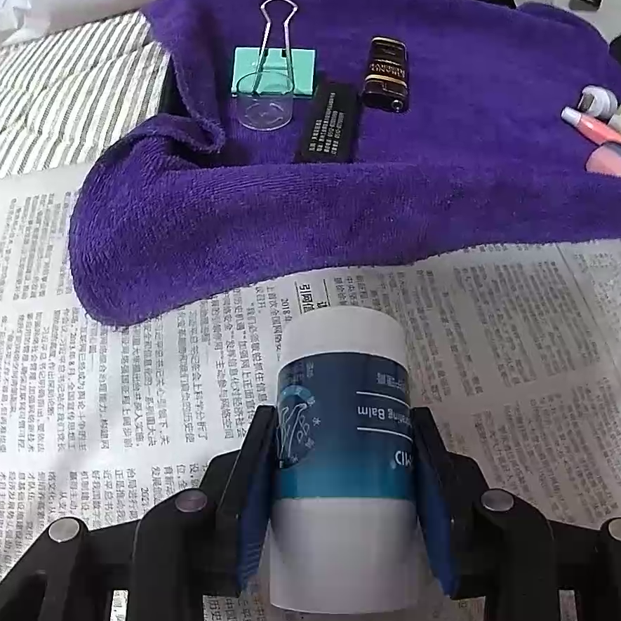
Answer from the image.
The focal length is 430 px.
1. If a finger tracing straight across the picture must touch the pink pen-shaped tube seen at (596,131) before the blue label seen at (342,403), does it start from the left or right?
right
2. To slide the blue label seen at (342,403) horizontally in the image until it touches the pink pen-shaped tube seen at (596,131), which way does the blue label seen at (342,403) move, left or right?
right
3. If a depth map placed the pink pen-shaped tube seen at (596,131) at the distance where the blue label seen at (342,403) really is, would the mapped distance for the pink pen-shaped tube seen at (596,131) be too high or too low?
too low
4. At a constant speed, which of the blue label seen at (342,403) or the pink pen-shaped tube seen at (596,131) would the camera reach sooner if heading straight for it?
the blue label
